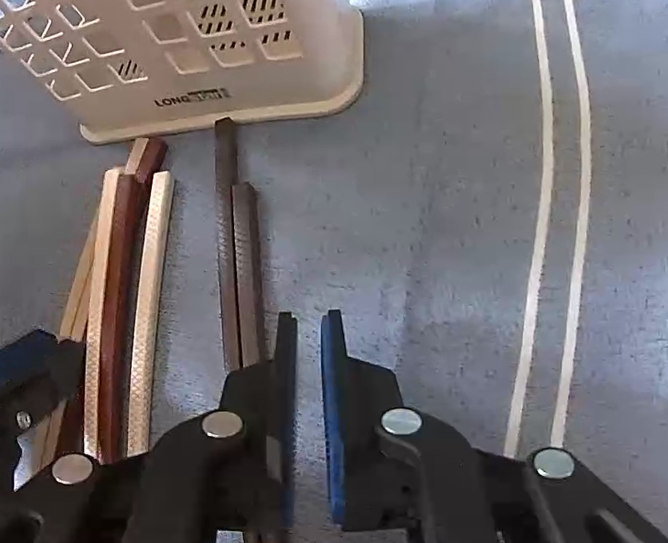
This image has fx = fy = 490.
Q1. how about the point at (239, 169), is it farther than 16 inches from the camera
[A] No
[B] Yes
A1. A

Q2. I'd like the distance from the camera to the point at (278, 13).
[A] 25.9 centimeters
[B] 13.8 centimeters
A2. B

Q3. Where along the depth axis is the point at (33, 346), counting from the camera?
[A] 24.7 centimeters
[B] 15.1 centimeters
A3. B

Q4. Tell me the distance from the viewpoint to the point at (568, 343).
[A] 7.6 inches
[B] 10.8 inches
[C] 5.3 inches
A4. C

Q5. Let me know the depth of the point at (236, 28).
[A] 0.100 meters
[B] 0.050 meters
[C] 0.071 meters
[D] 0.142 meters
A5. D

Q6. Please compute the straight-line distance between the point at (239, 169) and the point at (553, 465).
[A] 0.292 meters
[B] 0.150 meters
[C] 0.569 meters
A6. B

